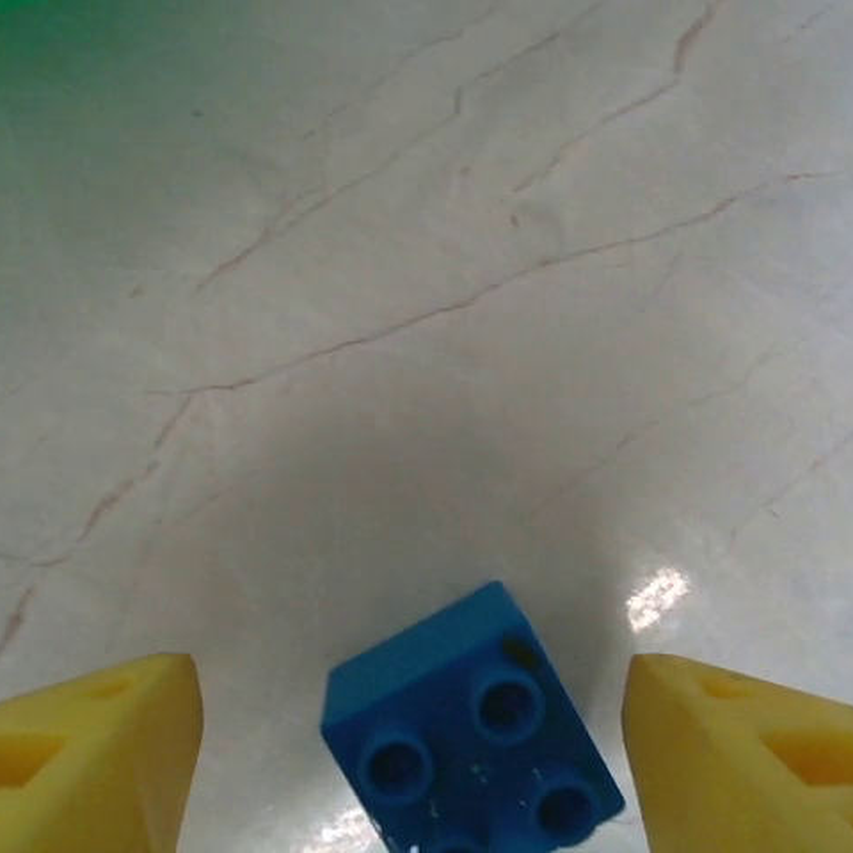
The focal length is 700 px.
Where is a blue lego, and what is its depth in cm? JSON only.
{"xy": [455, 733], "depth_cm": 9.1}
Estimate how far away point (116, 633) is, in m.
0.109
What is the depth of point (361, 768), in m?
0.089
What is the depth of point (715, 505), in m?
0.112
